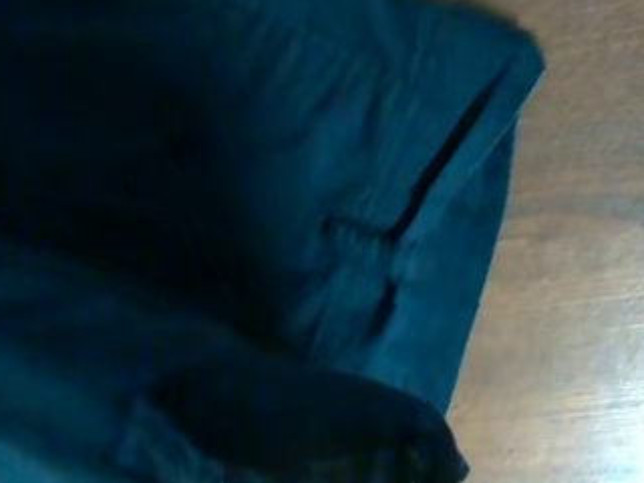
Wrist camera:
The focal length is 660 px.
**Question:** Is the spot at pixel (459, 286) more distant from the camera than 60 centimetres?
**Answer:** no

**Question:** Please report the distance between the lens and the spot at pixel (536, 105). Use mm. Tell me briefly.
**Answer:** The spot at pixel (536, 105) sits 244 millimetres from the camera.

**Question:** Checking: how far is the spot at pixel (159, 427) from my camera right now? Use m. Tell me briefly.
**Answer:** The distance between the lens and the spot at pixel (159, 427) is 0.234 metres.

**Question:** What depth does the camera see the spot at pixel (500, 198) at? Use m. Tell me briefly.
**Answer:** From the viewpoint of this photo, the spot at pixel (500, 198) is 0.251 metres away.

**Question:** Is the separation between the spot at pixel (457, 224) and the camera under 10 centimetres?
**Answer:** no

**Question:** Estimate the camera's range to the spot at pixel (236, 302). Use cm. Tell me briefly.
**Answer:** Along the camera's viewing axis, the spot at pixel (236, 302) is 27.9 centimetres out.

